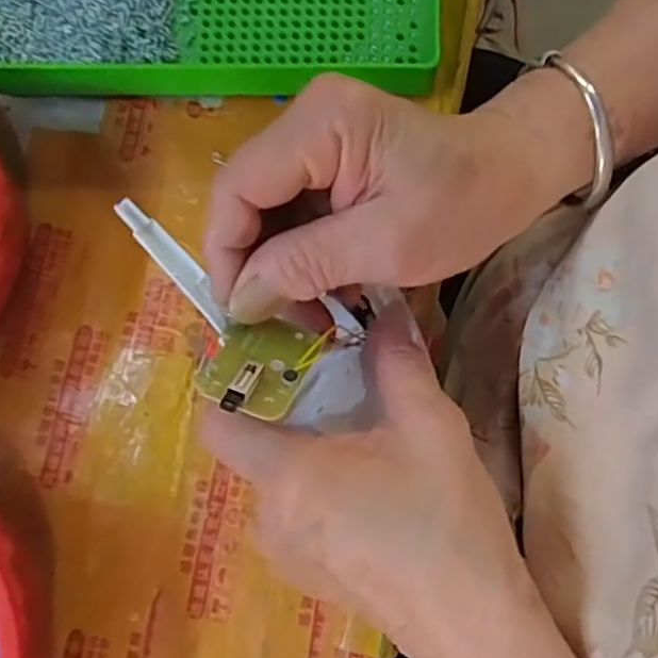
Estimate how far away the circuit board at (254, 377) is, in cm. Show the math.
Edge pixels: (284, 320), (230, 411)
Physical size: about 3.5 cm
Apparent size = sqrt((284 - 230)^2 + (411 - 320)^2) = 106 px
Focal length: about 660 px
Distance from the camera = focal length * physical size / apparent size = 660 * 3.5 / 106 = 21.8 cm
